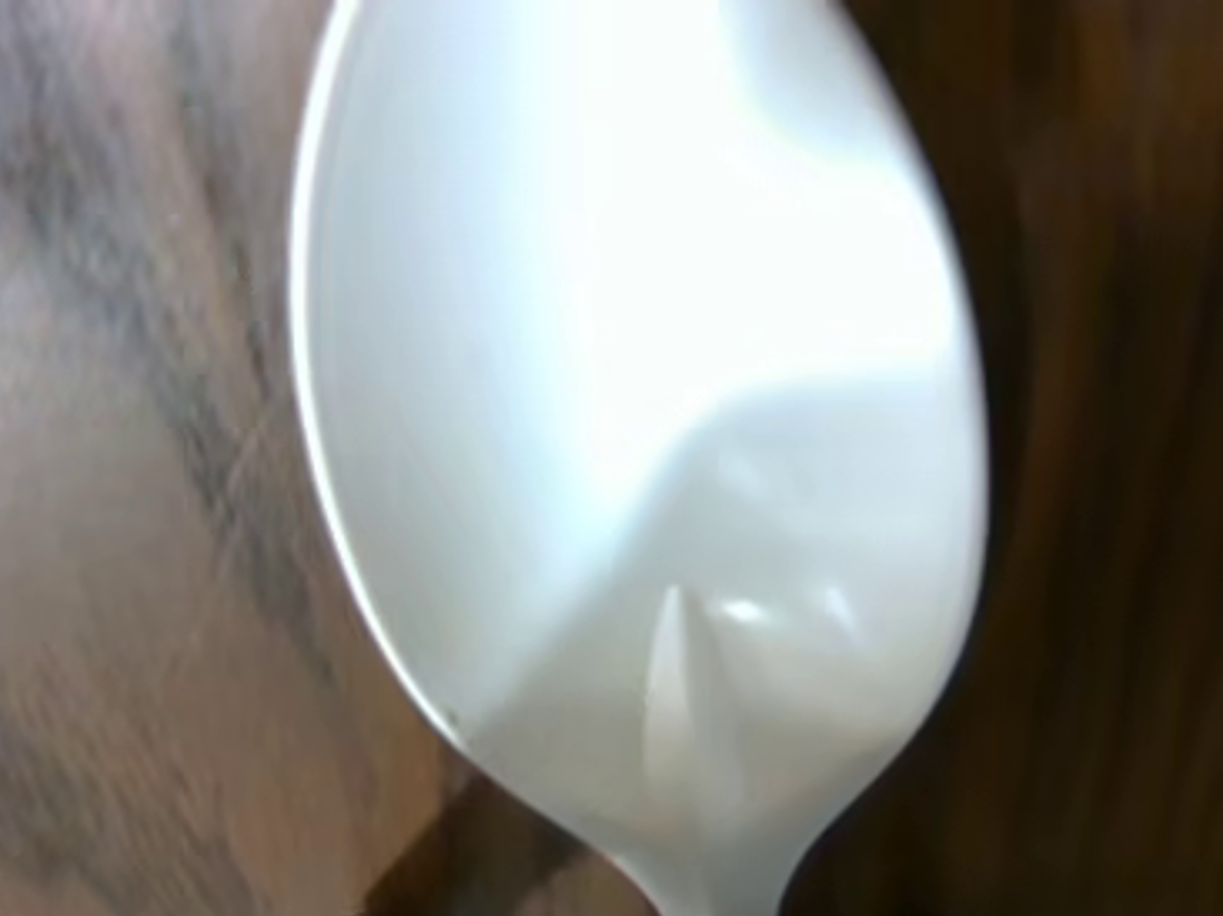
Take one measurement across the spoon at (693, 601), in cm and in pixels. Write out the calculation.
Physical span ≈ 4.1 cm
Opposite edges: (359, 601), (974, 601)
Span in the image = 974 - 359 = 615 px
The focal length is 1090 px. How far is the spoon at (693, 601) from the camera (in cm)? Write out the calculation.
Distance = focal length · physical span / span in the image = 1090 · 4.1 / 615 = 7.3 cm
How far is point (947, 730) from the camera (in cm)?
8.2
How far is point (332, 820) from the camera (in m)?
0.090
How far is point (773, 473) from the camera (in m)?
0.068
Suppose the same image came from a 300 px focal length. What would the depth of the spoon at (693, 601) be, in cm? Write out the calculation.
Distance = focal length · physical span / span in the image = 300 · 4.1 / 615 = 2.0 cm
